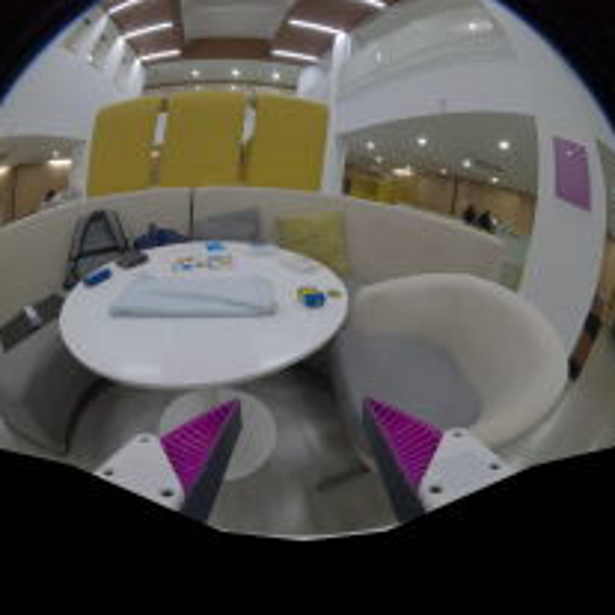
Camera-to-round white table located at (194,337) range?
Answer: 436 millimeters
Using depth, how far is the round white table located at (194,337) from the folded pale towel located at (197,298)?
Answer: 127 millimeters
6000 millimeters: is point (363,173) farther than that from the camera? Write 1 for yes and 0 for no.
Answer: 1
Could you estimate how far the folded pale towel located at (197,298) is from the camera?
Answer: 533 millimeters
